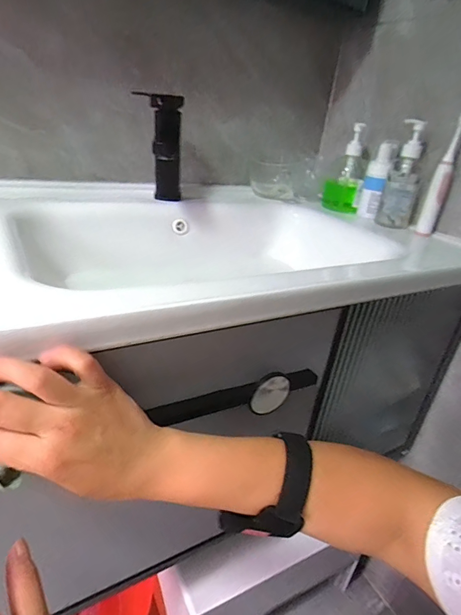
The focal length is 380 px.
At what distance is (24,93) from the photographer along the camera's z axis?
23.05 inches

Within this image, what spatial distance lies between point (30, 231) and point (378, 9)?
2.419 feet

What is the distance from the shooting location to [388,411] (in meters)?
0.69

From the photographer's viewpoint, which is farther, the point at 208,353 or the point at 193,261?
the point at 193,261

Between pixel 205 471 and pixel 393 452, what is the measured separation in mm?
601

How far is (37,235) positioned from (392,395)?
637 mm

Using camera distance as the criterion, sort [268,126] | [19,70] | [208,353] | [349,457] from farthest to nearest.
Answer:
[268,126], [19,70], [208,353], [349,457]

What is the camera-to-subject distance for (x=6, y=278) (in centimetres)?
33.8

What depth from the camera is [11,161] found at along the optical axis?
61.0 centimetres

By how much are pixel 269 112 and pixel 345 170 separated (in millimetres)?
202

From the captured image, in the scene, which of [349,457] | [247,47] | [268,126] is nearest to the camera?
[349,457]

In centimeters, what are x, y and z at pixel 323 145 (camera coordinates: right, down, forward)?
(21.4, -37.0, 87.2)

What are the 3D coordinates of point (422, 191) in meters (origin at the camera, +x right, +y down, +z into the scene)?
(0.326, -0.197, 0.646)

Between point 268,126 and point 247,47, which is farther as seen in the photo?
point 268,126

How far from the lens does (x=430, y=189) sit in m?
0.63

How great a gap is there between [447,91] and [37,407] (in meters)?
0.72

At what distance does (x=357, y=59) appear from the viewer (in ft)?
2.50

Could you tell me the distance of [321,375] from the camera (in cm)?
49.9

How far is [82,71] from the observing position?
0.61 m

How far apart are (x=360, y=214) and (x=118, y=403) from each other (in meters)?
0.63

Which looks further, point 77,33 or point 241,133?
point 241,133

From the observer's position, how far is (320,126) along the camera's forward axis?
0.86 meters

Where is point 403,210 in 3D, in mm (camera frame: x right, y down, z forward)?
(306, -172, 674)
